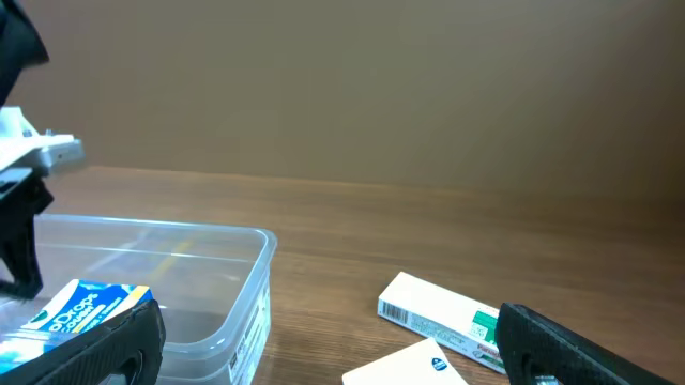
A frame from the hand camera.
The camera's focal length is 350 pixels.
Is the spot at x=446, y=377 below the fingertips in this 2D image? yes
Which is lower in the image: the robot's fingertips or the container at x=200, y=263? the robot's fingertips
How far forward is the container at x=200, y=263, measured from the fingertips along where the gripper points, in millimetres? approximately 184 mm
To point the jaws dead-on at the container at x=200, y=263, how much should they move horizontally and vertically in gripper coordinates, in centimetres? left 12.6 cm, down 11.8 cm
